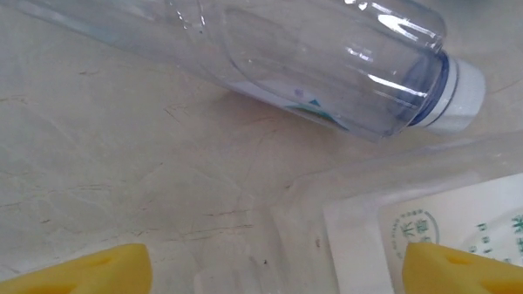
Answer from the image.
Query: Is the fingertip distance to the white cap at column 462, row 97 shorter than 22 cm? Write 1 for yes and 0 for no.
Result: 1
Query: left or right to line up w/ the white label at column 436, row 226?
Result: right
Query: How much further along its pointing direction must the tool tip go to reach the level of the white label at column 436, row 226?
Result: approximately 1.0 cm
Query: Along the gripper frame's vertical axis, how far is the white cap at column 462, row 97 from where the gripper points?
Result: up 2.9 cm
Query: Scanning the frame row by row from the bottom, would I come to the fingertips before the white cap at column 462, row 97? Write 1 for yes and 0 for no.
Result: 1
